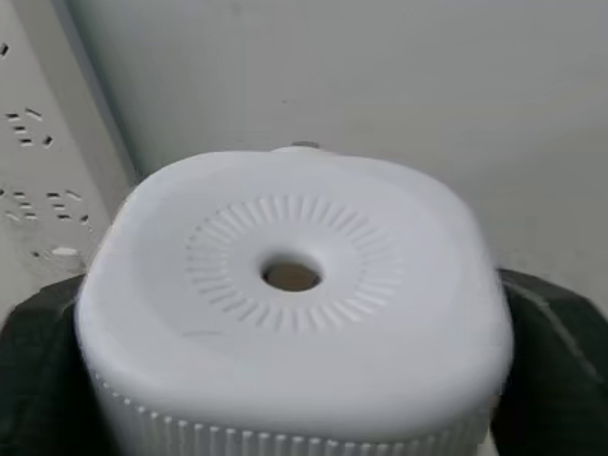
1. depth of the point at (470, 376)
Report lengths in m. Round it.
0.07 m
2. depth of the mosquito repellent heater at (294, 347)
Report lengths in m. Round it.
0.07 m
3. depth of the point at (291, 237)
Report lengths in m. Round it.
0.09 m
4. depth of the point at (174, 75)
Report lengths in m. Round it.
0.25 m
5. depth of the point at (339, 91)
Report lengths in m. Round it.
0.23 m
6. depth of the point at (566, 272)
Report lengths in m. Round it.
0.25 m
